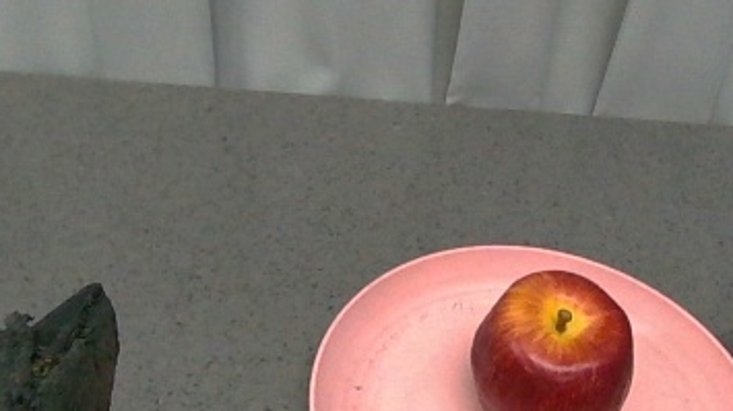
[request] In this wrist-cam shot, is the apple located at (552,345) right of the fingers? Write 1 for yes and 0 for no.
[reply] 1
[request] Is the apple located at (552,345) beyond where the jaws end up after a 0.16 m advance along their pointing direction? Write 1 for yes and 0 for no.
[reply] 1
